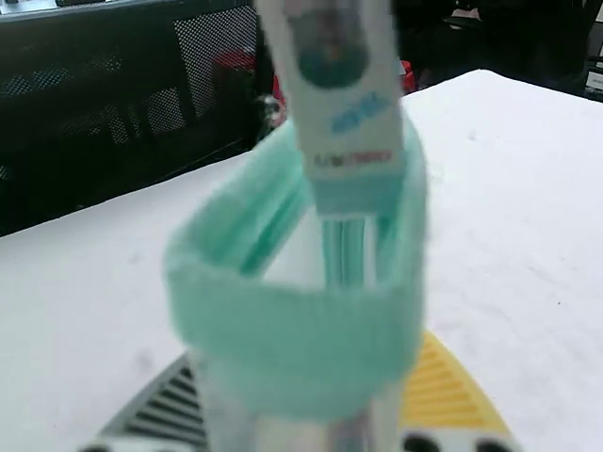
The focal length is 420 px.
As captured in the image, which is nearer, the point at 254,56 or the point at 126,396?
the point at 126,396

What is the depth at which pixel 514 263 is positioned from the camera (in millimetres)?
347

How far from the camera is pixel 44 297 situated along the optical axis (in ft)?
1.200

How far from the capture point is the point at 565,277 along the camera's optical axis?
330mm

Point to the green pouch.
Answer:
(293, 349)

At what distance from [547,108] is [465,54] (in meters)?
0.981

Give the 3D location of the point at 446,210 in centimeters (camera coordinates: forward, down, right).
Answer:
(41.0, -1.7, 13.9)

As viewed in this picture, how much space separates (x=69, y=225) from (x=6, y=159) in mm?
171

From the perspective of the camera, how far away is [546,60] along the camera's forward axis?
1.201 m

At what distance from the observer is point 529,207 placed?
0.402 m

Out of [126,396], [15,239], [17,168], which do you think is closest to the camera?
[126,396]

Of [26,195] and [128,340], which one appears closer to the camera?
[128,340]

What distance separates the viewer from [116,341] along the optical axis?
1.053ft

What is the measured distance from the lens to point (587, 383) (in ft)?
0.854

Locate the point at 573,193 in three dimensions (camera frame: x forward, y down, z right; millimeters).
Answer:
(413, -34, 263)

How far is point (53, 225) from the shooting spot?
0.449 m

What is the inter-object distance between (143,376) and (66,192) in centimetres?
40.5

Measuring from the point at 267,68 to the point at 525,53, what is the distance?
3.037 ft
